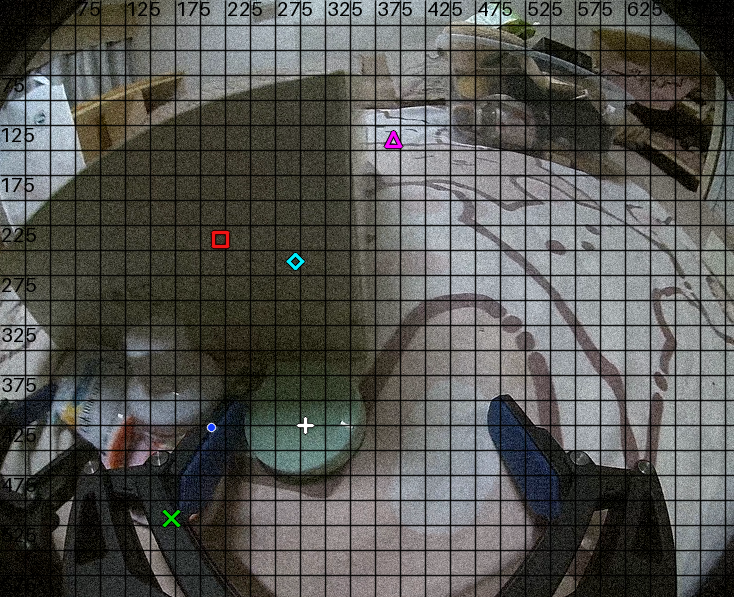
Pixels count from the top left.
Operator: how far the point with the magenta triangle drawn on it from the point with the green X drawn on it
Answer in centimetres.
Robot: 51.0 centimeters
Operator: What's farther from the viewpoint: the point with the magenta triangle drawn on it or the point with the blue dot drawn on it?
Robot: the point with the magenta triangle drawn on it
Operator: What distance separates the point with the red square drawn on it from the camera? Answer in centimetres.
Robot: 8.1 centimeters
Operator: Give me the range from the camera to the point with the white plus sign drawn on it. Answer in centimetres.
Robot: 9.8 centimeters
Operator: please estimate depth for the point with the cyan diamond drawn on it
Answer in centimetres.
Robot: 9.0 centimeters
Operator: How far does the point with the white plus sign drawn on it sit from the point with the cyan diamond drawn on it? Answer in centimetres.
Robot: 5.9 centimeters
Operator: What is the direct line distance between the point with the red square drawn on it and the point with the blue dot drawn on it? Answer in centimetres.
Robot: 6.4 centimeters
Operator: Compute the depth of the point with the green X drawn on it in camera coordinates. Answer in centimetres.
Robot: 4.1 centimeters
